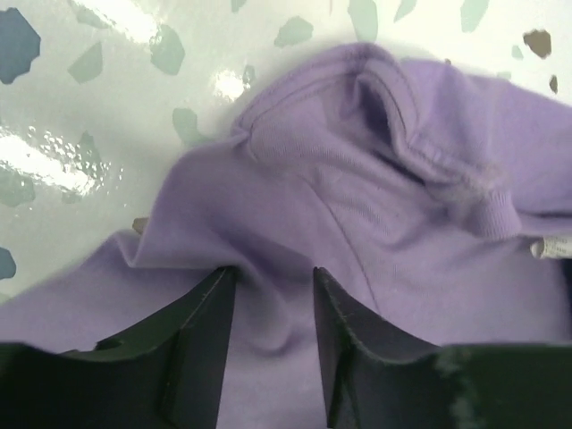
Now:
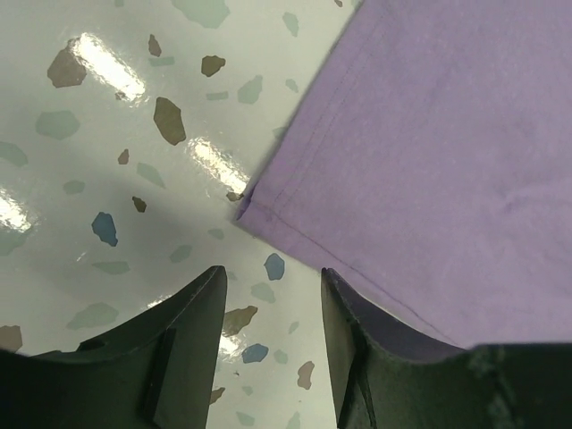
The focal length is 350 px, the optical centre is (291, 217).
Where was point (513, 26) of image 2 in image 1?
out of view
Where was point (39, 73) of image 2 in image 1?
out of view
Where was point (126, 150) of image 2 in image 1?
out of view
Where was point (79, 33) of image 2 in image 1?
out of view
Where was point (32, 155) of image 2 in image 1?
out of view
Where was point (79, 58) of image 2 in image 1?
out of view
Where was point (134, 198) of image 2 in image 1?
out of view
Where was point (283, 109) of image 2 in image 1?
out of view
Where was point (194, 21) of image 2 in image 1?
out of view
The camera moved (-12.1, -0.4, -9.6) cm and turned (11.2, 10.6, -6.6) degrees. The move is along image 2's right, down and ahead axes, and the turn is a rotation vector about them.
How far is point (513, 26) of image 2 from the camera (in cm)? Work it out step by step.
Match in image 1: out of view, so can't triangulate
Estimated depth ≈ 24.5 cm
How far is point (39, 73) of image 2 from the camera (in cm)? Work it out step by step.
Match in image 1: out of view, so can't triangulate
Estimated depth ≈ 13.4 cm
